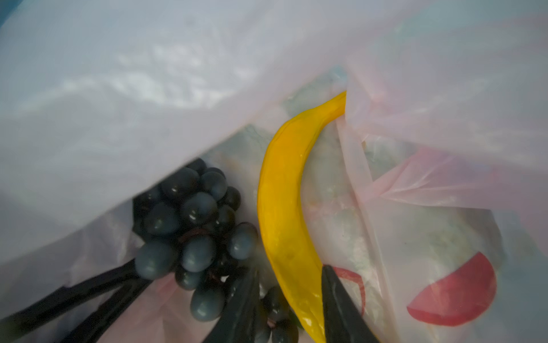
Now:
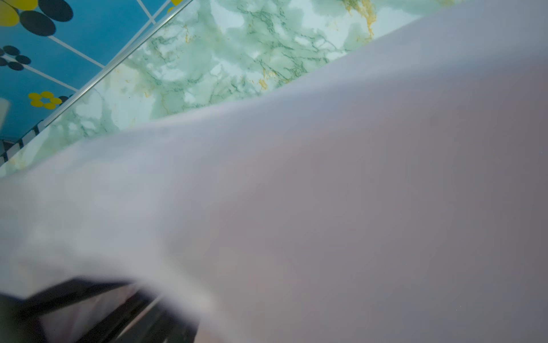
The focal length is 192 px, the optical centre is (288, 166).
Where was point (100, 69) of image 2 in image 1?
out of view
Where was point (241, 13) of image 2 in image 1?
out of view
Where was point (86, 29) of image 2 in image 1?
out of view
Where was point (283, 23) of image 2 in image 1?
out of view
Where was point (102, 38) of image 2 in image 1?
out of view
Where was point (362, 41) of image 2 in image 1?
out of view
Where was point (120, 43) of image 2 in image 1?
out of view
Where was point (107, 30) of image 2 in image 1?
out of view
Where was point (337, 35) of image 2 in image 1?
out of view
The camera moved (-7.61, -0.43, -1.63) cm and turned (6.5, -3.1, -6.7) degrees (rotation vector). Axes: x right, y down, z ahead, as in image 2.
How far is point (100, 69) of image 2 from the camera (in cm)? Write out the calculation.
Same point in image 1: out of view, so can't triangulate
Estimated depth ≈ 30.3 cm
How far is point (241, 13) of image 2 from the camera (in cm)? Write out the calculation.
Same point in image 1: out of view, so can't triangulate
Estimated depth ≈ 22.8 cm
